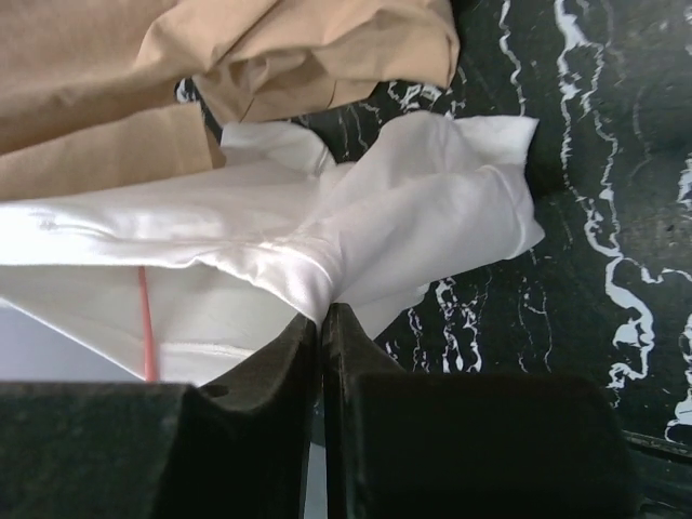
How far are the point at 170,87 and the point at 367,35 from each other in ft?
0.484

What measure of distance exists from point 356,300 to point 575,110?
8.13 inches

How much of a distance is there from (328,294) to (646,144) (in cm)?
22.5

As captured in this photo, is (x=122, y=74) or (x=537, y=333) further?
(x=537, y=333)

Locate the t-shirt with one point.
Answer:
[411,227]

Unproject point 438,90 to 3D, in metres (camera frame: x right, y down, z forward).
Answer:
(0.069, -0.130, 0.319)

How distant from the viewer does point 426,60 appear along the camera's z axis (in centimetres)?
30.6

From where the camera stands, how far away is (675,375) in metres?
0.275

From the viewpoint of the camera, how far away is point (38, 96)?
256 millimetres

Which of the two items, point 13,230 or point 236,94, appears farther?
point 236,94

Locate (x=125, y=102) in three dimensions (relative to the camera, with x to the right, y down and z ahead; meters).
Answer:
(-0.154, -0.112, 0.294)

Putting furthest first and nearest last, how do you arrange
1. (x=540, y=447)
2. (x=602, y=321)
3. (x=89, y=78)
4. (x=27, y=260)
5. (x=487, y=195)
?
(x=602, y=321), (x=89, y=78), (x=487, y=195), (x=27, y=260), (x=540, y=447)

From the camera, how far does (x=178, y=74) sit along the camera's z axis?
0.303 meters

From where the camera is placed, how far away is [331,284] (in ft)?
0.475

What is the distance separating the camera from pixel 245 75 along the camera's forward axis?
0.357 metres

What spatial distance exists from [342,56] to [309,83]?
55 millimetres

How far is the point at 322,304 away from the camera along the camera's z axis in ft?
0.453

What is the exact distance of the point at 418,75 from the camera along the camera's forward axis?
0.315 meters
